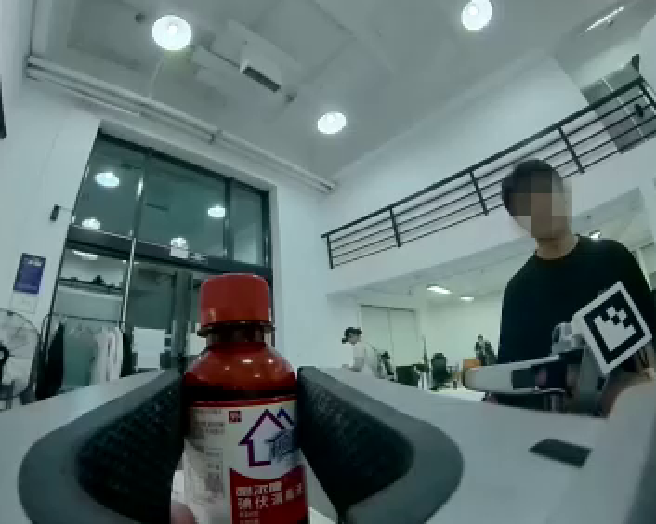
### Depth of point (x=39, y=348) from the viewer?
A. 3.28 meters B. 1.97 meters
B

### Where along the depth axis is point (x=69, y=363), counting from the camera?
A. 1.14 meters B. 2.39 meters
B

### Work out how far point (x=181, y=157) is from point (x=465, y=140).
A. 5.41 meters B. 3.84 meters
A

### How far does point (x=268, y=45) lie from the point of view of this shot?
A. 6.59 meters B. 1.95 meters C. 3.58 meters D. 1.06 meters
C

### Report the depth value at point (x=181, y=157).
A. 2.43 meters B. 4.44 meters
B

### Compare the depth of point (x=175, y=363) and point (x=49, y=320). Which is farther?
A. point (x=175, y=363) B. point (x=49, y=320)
A

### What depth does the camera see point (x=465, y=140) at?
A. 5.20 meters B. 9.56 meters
A

